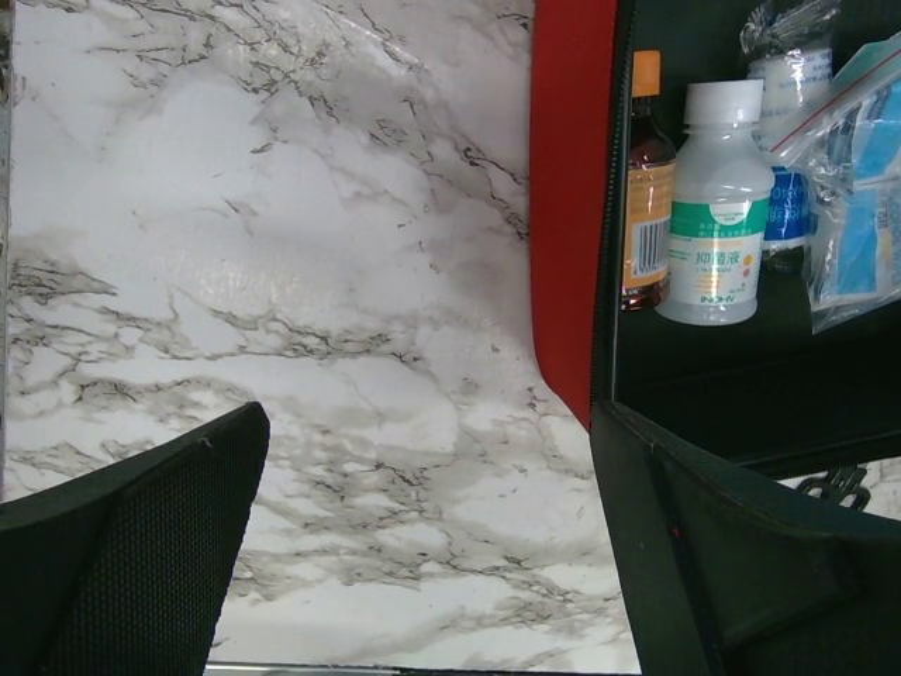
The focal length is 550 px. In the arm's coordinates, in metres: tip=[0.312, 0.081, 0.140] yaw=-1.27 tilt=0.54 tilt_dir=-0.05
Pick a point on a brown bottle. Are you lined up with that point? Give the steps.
Brown bottle: pixel (645, 183)
Going straight down, the gripper lands at: (385, 291)
Offset right in the picture ≈ 0.098 m
Offset up in the picture ≈ 0.052 m
Picture right, in the arm's axes = (cos(yaw), sin(yaw)) = (cos(-1.27), sin(-1.27)) = (0.296, -0.955)
Picture up, in the arm's axes = (-sin(yaw), cos(yaw)) = (0.955, 0.296)
Move = offset right · picture right + offset up · picture up = 0.098 · (0.296, -0.955) + 0.052 · (0.955, 0.296) = (0.079, -0.078) m
Target = tip + move = (0.312, 0.081) + (0.079, -0.078) = (0.391, 0.003) m
Length of the move = √(0.079² + (-0.078)²) = 0.111 m
Lined up (within 0.02 m)? 0.111 ≥ 0.02, so no
